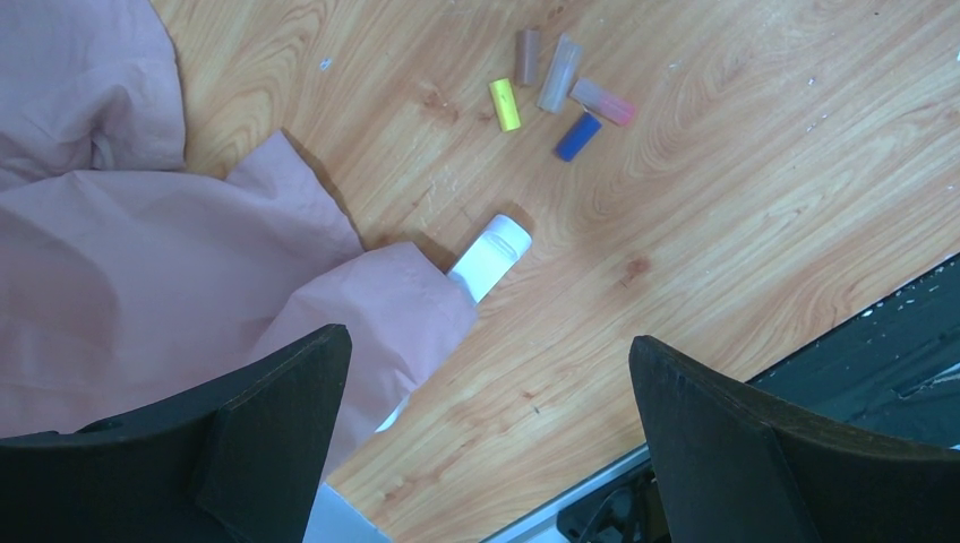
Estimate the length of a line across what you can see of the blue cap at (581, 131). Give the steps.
Physical span ~ 3.1 cm
Endpoints: (560, 156), (595, 117)
Apparent span = sqrt((595 - 560)**2 + (156 - 117)**2) = 52 px
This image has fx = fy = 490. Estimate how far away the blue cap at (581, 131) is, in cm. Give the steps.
Depth = focal length * physical span / apparent span = 490 * 3.1 / 52 = 29.2 cm
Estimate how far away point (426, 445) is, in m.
0.416
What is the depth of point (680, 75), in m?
0.284
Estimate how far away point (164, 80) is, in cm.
32.9
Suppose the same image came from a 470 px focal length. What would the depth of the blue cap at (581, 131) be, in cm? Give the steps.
Depth = focal length * physical span / apparent span = 470 * 3.1 / 52 = 28.0 cm
